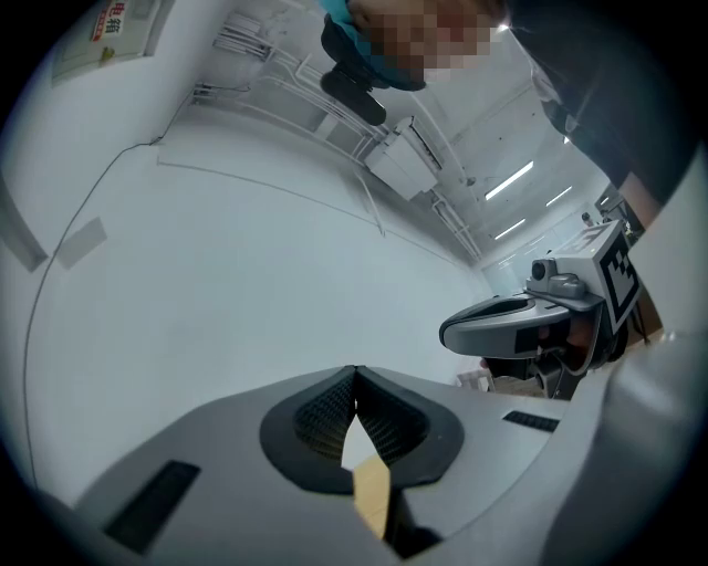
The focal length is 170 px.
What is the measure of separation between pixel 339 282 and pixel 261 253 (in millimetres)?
381

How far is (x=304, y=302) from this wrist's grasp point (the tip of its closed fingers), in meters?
0.581

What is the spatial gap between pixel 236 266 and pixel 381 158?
5.859ft

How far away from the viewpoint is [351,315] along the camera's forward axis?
2.551 ft

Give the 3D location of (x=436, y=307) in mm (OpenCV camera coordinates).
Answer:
(775, 224, 1470)

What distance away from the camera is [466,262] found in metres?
4.451

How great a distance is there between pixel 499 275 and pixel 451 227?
3.851 m

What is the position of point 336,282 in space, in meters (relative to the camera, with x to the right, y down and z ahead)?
(-0.084, -0.008, 0.816)

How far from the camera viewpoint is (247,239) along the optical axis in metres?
0.605

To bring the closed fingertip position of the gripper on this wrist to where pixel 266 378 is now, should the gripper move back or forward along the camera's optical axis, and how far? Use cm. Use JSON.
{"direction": "forward", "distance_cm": 32.7}

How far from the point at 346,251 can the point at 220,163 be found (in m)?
0.899

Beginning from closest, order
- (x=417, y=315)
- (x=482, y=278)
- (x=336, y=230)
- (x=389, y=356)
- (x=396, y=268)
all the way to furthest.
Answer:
(x=389, y=356) < (x=336, y=230) < (x=417, y=315) < (x=396, y=268) < (x=482, y=278)

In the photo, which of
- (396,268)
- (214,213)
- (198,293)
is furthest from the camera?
(396,268)

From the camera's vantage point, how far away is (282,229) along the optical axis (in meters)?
0.748

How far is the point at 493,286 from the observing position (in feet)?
16.172

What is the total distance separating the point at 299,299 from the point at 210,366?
1.255 ft

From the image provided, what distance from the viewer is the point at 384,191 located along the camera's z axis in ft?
7.308

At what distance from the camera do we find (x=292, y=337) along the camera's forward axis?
0.555m

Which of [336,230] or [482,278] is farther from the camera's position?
[482,278]

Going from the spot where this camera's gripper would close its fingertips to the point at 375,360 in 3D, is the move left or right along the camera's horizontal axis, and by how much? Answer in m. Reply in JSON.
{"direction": "right", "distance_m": 0.093}

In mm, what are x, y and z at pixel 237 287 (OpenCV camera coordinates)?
(-398, 13, 505)

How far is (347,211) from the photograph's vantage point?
1.236m

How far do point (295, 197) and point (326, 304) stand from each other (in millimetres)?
696

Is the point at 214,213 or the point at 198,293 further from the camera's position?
the point at 214,213

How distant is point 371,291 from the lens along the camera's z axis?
3.136 feet

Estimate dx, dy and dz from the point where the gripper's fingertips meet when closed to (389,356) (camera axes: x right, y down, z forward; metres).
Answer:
(0.177, 0.319, 0.698)

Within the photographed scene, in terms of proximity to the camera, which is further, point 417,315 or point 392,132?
point 392,132
